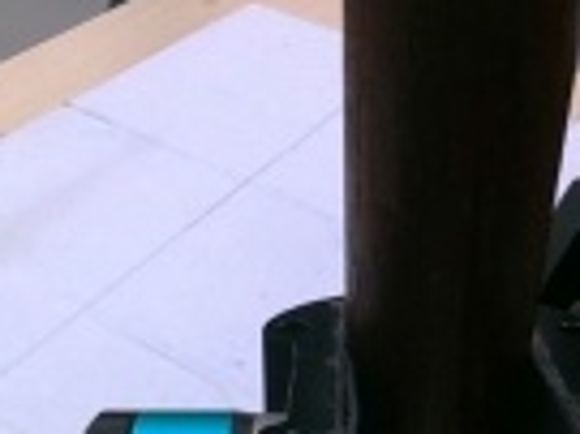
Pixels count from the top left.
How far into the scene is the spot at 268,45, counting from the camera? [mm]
approximately 652 mm
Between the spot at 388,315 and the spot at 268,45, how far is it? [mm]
approximately 580 mm
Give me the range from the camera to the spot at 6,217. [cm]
approximately 48 cm
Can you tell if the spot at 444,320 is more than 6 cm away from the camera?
yep
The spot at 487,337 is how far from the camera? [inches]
approximately 3 in
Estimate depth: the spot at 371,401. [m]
approximately 0.09 m
